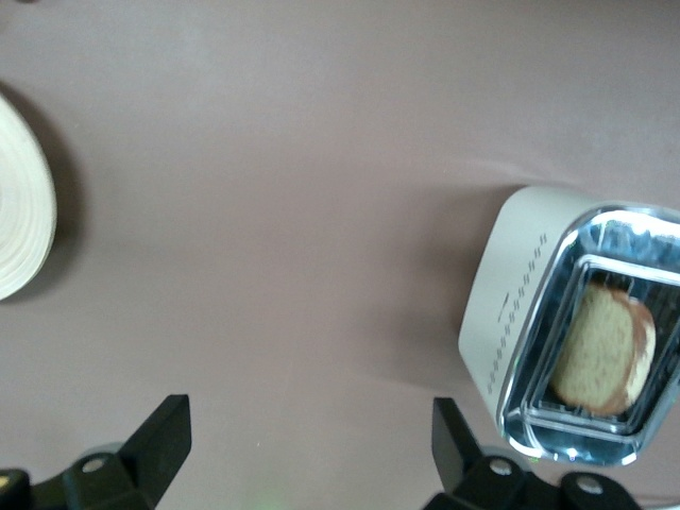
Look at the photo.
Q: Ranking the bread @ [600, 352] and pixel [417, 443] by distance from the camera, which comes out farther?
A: Pixel [417, 443]
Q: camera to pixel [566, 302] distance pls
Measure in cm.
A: About 35 centimetres
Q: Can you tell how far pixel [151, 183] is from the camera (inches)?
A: About 20 inches
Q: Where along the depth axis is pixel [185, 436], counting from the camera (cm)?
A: About 15 centimetres
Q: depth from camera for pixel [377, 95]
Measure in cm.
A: About 48 centimetres
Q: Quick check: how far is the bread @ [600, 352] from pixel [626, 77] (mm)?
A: About 330 millimetres
